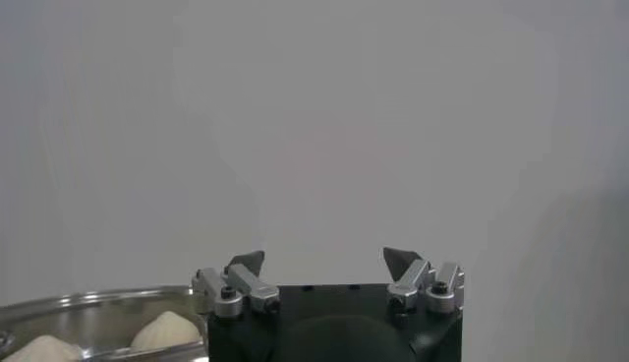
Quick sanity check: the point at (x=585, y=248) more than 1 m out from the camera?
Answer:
no
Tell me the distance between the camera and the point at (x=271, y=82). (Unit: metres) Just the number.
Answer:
0.505
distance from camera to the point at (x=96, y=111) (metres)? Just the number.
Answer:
0.475
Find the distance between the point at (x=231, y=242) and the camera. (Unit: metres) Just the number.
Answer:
0.519
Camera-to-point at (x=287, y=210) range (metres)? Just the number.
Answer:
0.530
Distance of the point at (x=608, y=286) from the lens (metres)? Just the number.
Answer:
0.591
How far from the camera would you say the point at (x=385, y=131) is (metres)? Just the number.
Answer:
0.549
